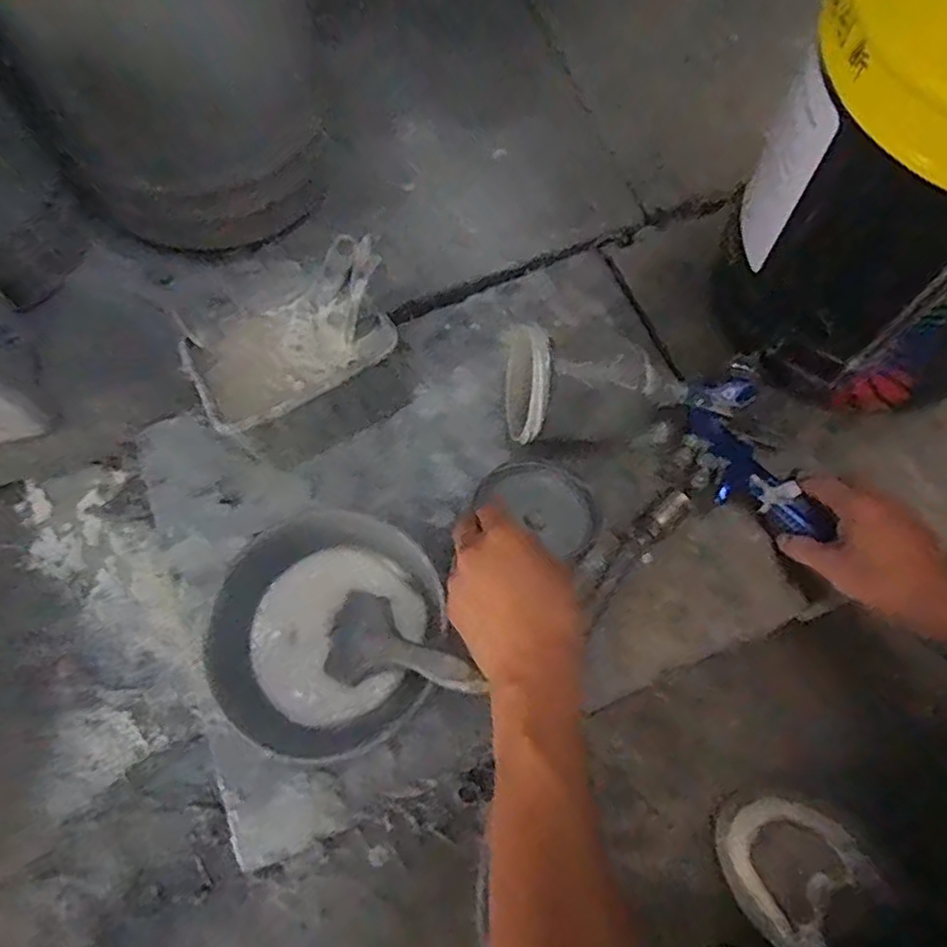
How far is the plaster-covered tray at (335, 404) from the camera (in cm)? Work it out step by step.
Opposite edges: (254, 461), (405, 344)
Actual span ~ 16.4 cm
Apparent span = sqrt((405 - 254)**2 + (461 - 344)**2) = 191 px
Focal length ~ 640 px
Distance from the camera = focal length * actual span / apparent span = 640 * 16.4 / 191 = 55.0 cm
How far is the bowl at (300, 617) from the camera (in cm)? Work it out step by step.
Opposite edges: (325, 510), (325, 763)
Actual span ~ 19.2 cm
Apparent span = 763 - 510 = 253 px
Distance from the camera = focal length * actual span / apparent span = 640 * 19.2 / 253 = 48.6 cm
